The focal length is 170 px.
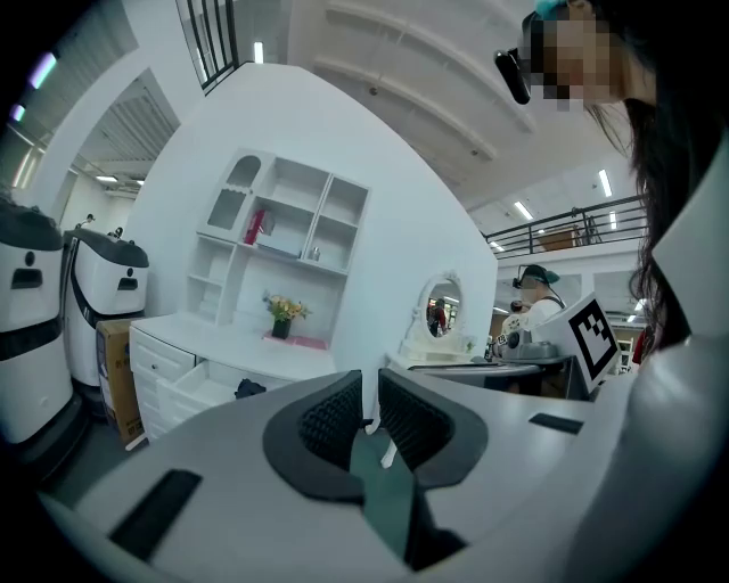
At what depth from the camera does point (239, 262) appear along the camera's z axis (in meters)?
0.944

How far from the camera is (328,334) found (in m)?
1.180

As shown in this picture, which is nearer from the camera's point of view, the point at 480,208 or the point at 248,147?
the point at 248,147

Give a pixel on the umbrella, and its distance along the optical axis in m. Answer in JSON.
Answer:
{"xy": [252, 388], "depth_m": 0.506}

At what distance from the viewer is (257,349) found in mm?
756

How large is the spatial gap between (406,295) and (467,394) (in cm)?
142.5

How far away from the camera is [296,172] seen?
1052 millimetres

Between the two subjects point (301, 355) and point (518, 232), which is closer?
point (301, 355)

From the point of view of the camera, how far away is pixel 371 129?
137.4 centimetres

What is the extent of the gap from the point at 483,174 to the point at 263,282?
6.141 m

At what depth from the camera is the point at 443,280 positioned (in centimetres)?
157.6

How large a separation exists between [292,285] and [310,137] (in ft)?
4.281

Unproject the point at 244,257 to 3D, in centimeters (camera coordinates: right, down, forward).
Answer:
(-81.6, -20.9, 99.5)

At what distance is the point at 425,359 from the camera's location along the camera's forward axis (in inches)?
53.13

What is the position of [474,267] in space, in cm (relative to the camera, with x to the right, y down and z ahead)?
(123.0, -25.5, 177.8)

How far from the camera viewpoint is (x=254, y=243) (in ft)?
3.069

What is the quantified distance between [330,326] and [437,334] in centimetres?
102.9
